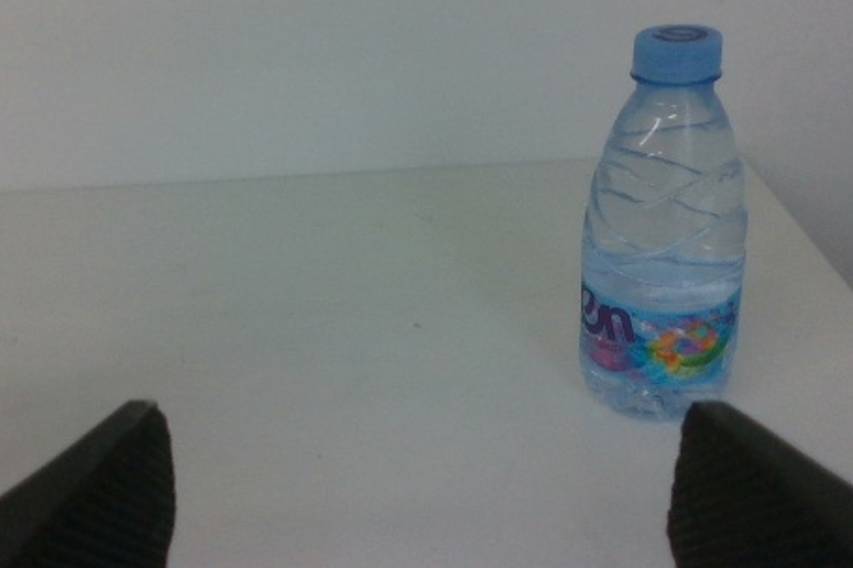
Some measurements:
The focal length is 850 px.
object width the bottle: 6.3cm
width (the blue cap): 3.1cm
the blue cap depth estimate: 31.2cm
